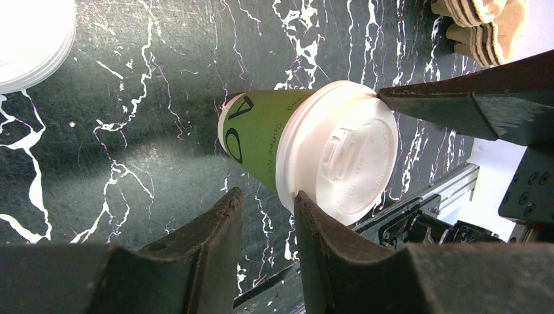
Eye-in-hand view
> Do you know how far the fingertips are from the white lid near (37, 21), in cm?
12.7 centimetres.
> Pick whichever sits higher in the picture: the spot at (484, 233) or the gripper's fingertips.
The gripper's fingertips.
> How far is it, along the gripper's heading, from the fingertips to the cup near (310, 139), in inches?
0.6 inches.
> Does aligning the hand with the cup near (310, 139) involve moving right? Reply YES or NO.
YES.
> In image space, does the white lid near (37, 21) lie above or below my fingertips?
Above.
